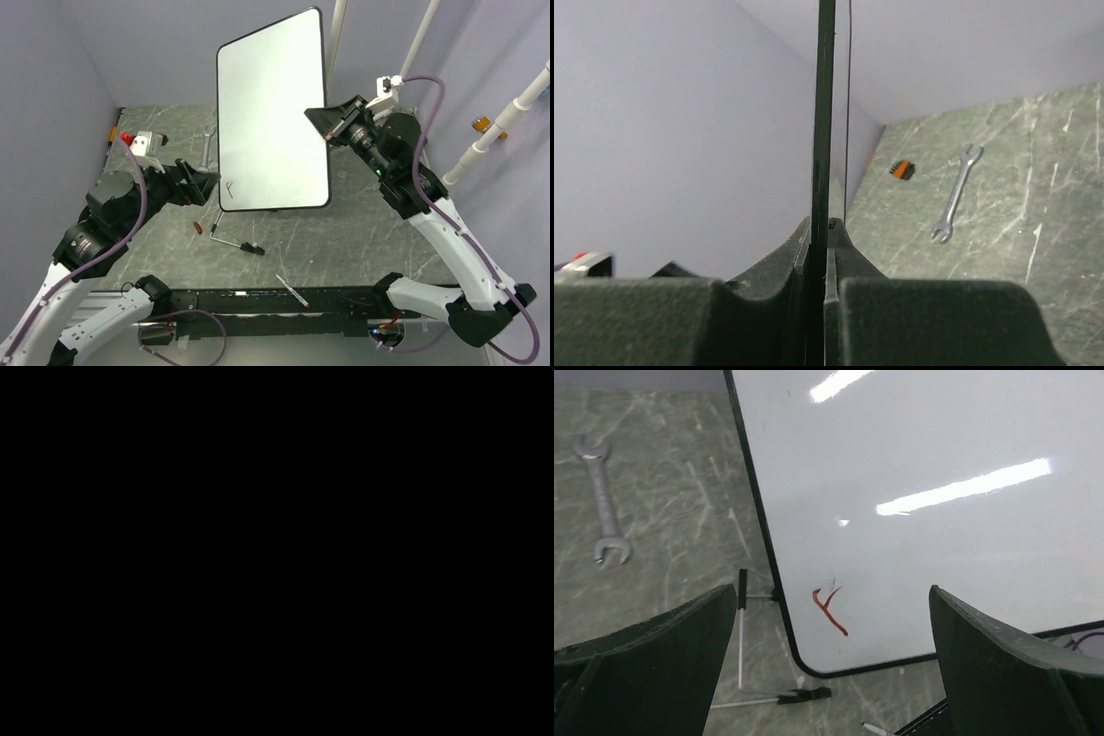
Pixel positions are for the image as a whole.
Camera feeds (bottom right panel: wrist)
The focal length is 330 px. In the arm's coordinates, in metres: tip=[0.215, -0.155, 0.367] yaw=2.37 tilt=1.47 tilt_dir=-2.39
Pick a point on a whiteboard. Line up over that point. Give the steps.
Whiteboard: pixel (950, 484)
Spot straight below the gripper: (722, 701)
Gap right in the image ≈ 0.088 m
Gap up in the image ≈ 0.106 m
Image right, in the arm's axes = (cos(yaw), sin(yaw)) = (cos(2.37), sin(2.37)) = (-0.717, 0.697)
Image up, in the arm's axes = (-sin(yaw), cos(yaw)) = (-0.697, -0.717)
Move = gap right × image right + gap up × image up = 0.088 × (-0.717, 0.697) + 0.106 × (-0.697, -0.717) = (-0.137, -0.015) m
New position = tip + move = (0.215, -0.155) + (-0.137, -0.015) = (0.078, -0.170) m
Length of the move = √((-0.137)² + (-0.015)²) = 0.138 m
Lined up already (within 0.02 m)? 0.138 ≥ 0.02, so no
